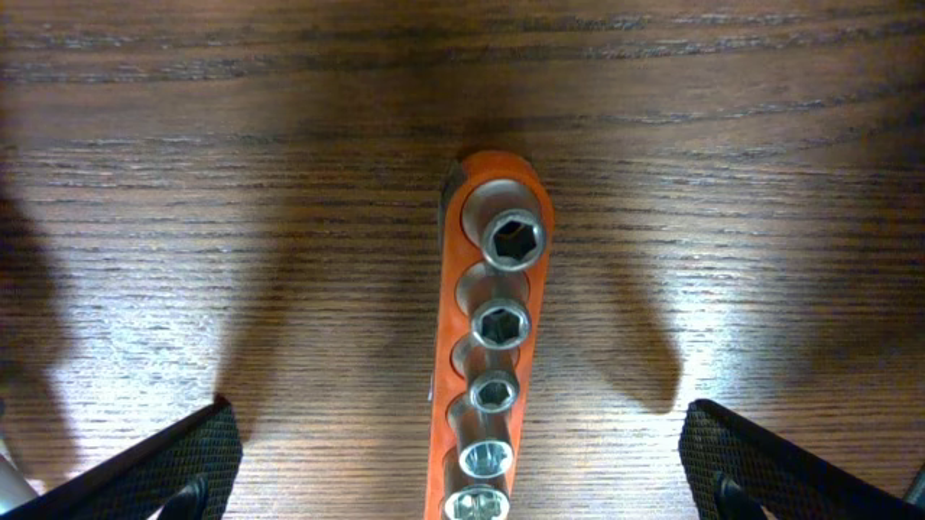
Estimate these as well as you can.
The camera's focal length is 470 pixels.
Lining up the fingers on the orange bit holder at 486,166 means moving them 0.2 in right and 2.1 in up.
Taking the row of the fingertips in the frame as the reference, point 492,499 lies below it.
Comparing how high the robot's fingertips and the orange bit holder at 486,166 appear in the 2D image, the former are lower.
